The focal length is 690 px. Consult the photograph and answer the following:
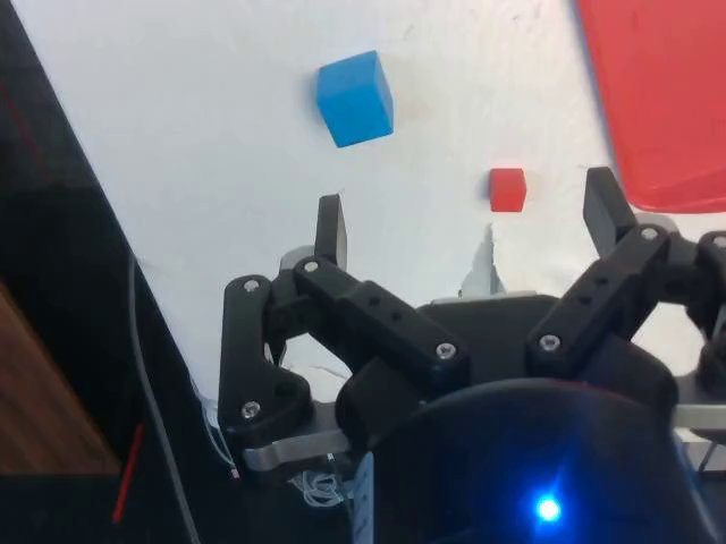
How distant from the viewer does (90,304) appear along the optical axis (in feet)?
5.611

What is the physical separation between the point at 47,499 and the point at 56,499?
18mm

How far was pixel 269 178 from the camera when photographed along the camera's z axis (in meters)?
0.659

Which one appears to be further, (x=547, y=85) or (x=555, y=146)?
(x=555, y=146)

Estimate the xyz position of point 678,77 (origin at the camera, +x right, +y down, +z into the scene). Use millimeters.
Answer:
(254, -168, 564)

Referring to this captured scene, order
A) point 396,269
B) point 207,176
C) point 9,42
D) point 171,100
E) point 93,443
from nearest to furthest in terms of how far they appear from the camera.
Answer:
point 171,100
point 207,176
point 396,269
point 93,443
point 9,42

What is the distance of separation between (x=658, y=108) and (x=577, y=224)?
5.52 inches

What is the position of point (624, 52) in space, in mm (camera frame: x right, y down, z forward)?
(204, -183, 549)

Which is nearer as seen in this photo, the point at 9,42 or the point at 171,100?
the point at 171,100

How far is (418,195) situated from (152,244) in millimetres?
286

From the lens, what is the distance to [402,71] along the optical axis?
1.879 ft

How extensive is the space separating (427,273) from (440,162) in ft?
0.485

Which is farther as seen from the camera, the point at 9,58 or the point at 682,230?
the point at 9,58

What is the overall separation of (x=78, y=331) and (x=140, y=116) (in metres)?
1.225

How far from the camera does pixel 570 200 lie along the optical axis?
2.179 feet

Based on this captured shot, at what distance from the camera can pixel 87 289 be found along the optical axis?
170.5cm

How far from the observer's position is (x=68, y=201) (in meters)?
1.597

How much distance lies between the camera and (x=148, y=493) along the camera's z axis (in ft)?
4.168

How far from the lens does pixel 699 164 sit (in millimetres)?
625

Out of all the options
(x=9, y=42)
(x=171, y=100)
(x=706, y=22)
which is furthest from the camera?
(x=9, y=42)

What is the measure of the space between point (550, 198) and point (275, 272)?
11.77 inches

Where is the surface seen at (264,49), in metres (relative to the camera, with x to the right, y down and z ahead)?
(-0.081, -0.191, 0.563)

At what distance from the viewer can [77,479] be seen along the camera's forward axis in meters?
1.315
